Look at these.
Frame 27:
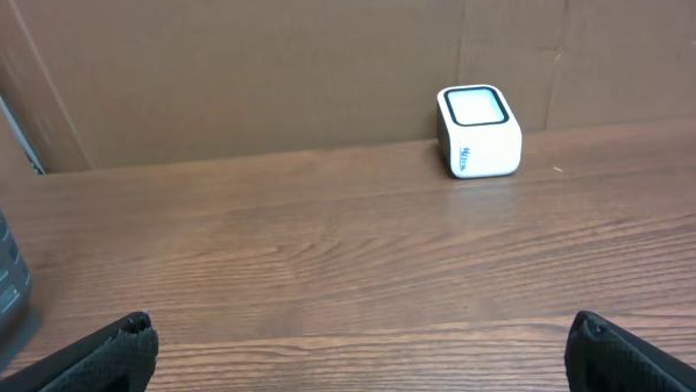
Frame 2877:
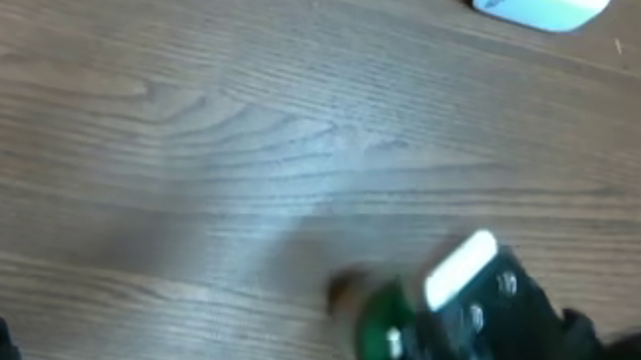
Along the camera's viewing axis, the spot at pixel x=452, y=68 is 48.1 cm out.
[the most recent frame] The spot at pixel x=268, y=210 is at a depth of 44.5 cm.
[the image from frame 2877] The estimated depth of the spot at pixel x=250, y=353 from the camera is 43.9 cm.
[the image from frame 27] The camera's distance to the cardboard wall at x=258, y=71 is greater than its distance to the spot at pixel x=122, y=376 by 50.8 cm.
